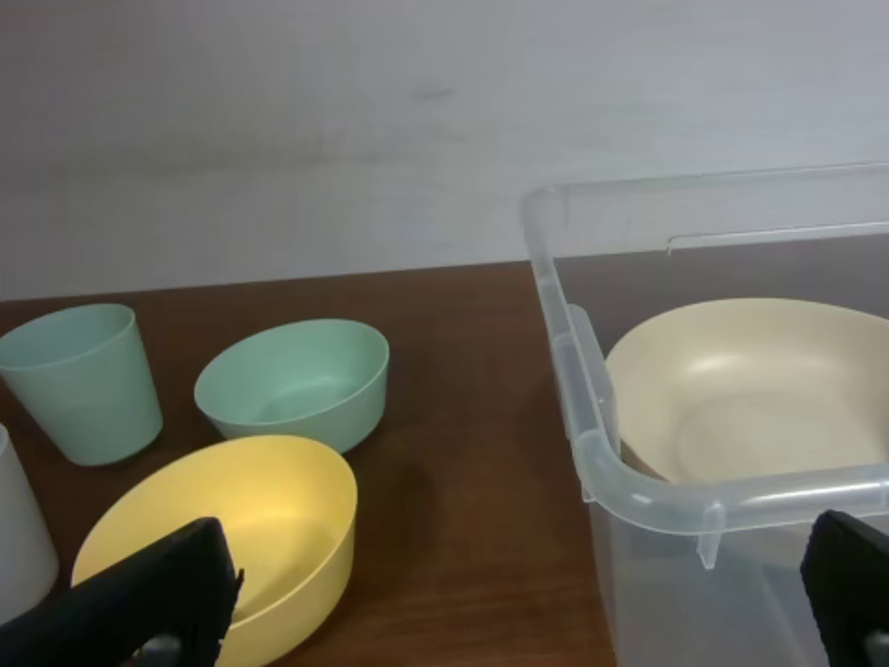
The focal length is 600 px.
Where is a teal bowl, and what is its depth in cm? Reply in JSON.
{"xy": [295, 382], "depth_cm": 42.4}
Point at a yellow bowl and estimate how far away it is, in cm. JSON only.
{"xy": [271, 482], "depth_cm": 31.7}
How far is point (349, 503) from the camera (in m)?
0.282
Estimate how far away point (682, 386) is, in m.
0.374
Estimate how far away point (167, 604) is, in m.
0.078
